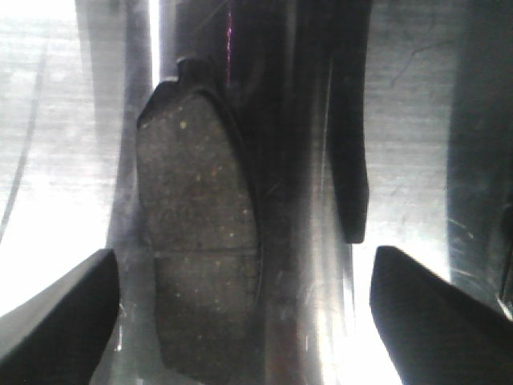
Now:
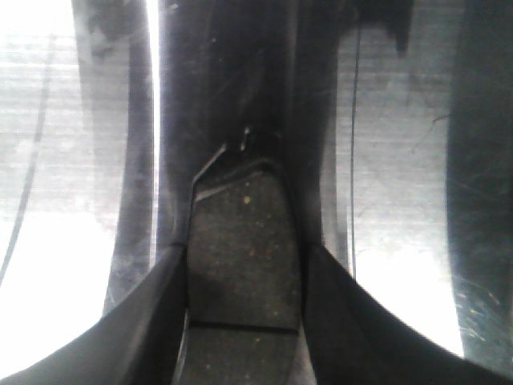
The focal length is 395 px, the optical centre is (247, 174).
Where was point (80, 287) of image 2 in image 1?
[74, 217]
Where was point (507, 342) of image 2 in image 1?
[485, 279]
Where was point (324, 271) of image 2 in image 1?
on the gripper
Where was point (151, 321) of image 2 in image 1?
on the gripper
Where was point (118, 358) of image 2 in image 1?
on the gripper
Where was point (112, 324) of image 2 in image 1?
on the gripper
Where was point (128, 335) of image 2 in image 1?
on the gripper
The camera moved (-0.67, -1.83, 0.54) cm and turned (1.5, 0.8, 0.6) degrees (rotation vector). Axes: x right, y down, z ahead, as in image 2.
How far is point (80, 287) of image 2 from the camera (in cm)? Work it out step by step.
In image 1: (74, 217)
Lens distortion: small
Without the rotation = (74, 217) rotated by (-1.5, -0.8, -0.6) degrees = (67, 230)
Disparity in y = 230 - 287 = -57 px
Pixels from centre = 230 - 174 = 56 px
Depth = (focal length * move down - pixels from centre * move ahead) / disparity = (395 * (-1.83) - 56 * 0.54) / (-57) = (-722.85 - 30.24) / (-57) = -753.09 / (-57) = 13.2 cm
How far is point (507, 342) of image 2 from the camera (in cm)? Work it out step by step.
In image 1: (485, 279)
Lens distortion: small
Without the rotation = (485, 279) rotated by (-1.5, -0.8, -0.6) degrees = (480, 287)
Disparity in y = 287 - 342 = -55 px
Pixels from centre = 287 - 174 = 113 px
Depth = (focal length * move down - pixels from centre * move ahead) / disparity = (395 * (-1.83) - 113 * 0.54) / (-55) = (-722.85 - 61.02) / (-55) = -783.87 / (-55) = 14.3 cm
